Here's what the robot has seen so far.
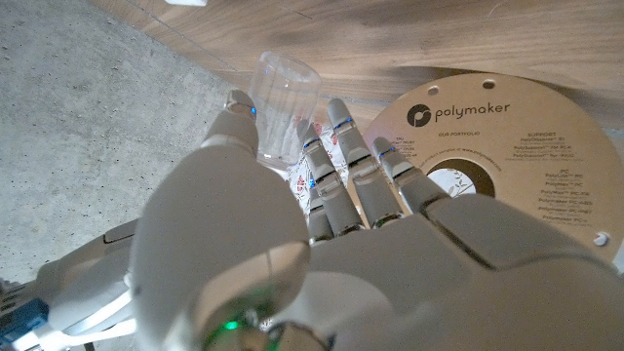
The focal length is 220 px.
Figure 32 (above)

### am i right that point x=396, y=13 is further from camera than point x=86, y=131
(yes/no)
No

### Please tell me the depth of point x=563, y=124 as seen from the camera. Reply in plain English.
The camera depth at point x=563, y=124 is 165 mm.

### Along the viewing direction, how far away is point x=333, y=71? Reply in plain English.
The z-distance from the camera to point x=333, y=71 is 317 mm.

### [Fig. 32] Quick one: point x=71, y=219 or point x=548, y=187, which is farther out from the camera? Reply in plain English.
Depth comparison of point x=548, y=187 and point x=71, y=219: the farther is point x=71, y=219.

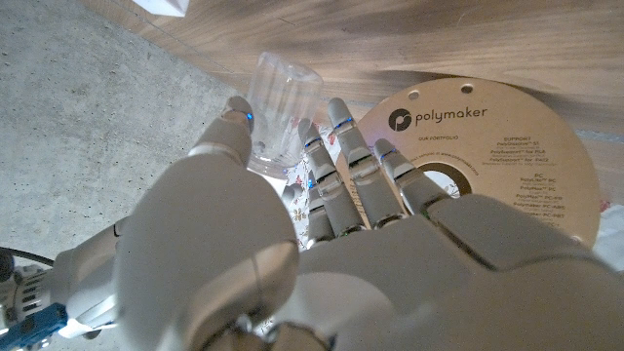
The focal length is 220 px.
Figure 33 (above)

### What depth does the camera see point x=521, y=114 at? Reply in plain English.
Seen from the camera, point x=521, y=114 lies at a depth of 171 mm.

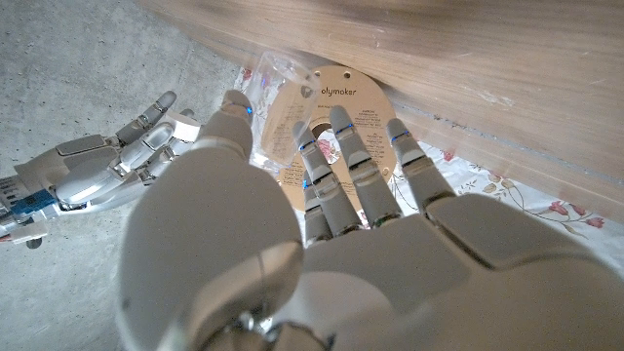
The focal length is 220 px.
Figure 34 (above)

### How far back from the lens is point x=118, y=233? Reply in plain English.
Point x=118, y=233 is at a depth of 910 mm.

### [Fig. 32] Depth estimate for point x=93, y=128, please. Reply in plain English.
The estimated depth of point x=93, y=128 from the camera is 586 mm.

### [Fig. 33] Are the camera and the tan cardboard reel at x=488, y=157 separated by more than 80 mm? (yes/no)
Yes

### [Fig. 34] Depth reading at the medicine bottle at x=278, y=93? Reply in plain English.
The distance from the camera to the medicine bottle at x=278, y=93 is 134 mm.

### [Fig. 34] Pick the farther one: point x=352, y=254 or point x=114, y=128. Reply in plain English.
Of point x=352, y=254 and point x=114, y=128, the one with the larger depth is point x=114, y=128.

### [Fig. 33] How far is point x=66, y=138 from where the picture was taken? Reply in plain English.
Point x=66, y=138 is at a depth of 570 mm.

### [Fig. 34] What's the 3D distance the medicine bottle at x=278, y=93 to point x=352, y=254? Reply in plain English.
The Euclidean distance from the medicine bottle at x=278, y=93 to point x=352, y=254 measures 104 mm.

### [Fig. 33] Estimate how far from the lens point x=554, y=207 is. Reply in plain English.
As far as I can tell, point x=554, y=207 is 159 mm from the camera.

